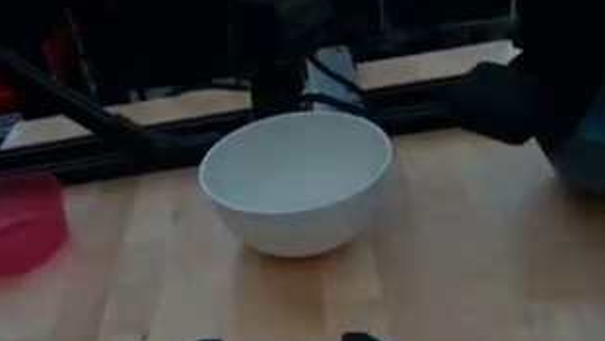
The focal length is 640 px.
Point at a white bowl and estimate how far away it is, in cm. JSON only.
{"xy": [292, 174], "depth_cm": 55.5}
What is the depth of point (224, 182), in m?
0.528
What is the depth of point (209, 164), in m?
0.522
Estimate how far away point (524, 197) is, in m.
0.519
